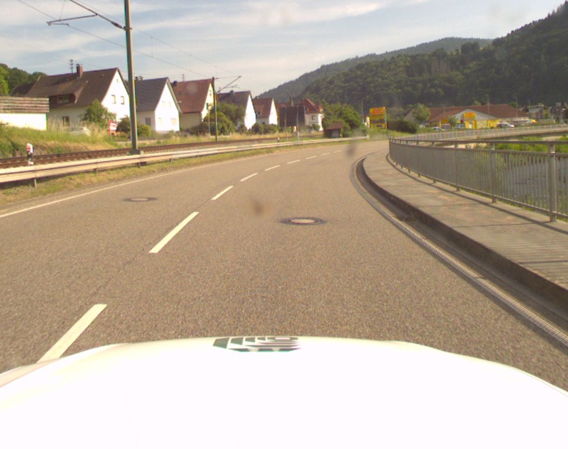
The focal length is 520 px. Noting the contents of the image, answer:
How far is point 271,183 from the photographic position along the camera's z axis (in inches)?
682

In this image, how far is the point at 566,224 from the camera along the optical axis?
7825 mm

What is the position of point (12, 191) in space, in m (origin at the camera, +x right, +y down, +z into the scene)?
(-6.59, -0.77, 12.19)

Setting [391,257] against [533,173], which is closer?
[391,257]

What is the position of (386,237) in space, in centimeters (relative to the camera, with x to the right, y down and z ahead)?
(154, 16, 825)

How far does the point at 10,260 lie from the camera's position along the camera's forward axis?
20.7 ft

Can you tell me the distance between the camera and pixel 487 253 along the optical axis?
6788 millimetres

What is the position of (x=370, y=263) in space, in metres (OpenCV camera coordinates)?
(1.03, 0.44, 6.57)

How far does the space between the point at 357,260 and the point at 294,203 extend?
5733 millimetres

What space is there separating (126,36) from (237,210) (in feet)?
48.4

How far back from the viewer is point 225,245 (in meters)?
7.43

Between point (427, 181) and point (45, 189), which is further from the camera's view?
point (427, 181)

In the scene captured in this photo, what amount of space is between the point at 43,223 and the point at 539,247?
7678 millimetres

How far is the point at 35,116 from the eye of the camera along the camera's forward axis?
36.1 meters

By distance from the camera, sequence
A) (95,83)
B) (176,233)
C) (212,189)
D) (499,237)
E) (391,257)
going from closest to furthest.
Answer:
(391,257) < (499,237) < (176,233) < (212,189) < (95,83)

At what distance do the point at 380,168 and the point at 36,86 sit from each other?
6366 centimetres

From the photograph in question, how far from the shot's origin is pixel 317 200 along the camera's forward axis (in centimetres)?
1262

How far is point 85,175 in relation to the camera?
16.3 m

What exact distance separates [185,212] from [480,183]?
6.12m

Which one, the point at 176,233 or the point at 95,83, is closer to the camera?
the point at 176,233

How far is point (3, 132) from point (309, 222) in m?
19.8

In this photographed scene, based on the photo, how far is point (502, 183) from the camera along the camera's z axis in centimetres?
995

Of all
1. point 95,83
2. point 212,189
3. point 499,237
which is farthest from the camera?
point 95,83
